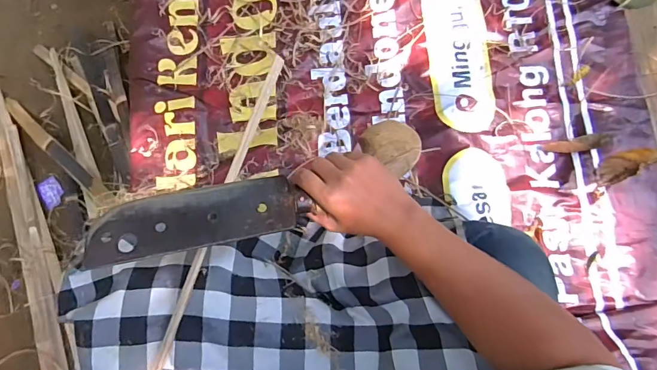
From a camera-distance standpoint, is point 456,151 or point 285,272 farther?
point 456,151

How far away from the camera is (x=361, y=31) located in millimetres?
726

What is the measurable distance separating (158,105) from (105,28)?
0.660 m

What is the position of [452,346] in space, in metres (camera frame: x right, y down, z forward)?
(0.129, 0.168, 0.435)

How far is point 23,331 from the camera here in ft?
3.512

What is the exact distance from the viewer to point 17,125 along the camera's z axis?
115.6 cm

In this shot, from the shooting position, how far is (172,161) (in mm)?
706

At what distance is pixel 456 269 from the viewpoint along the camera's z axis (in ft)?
1.291

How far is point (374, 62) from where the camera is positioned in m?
0.703

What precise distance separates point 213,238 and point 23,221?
971 millimetres

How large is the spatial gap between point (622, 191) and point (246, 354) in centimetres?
59.6

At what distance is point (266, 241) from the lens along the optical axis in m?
0.557

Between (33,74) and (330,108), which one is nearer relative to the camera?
(330,108)

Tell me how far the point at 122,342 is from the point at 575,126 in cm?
71.1

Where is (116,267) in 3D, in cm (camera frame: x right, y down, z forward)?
(-25.2, 9.9, 49.8)

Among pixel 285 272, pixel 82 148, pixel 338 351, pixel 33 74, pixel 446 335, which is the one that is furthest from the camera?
pixel 33 74

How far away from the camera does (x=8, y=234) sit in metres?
1.139

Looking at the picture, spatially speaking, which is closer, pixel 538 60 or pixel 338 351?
pixel 338 351

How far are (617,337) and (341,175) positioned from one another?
47.5cm

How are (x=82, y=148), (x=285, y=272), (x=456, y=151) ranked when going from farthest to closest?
1. (x=82, y=148)
2. (x=456, y=151)
3. (x=285, y=272)

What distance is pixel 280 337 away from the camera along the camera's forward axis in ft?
1.576

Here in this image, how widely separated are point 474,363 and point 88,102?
114.0 cm

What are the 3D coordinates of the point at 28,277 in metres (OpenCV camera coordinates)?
(-0.780, 0.240, 1.088)
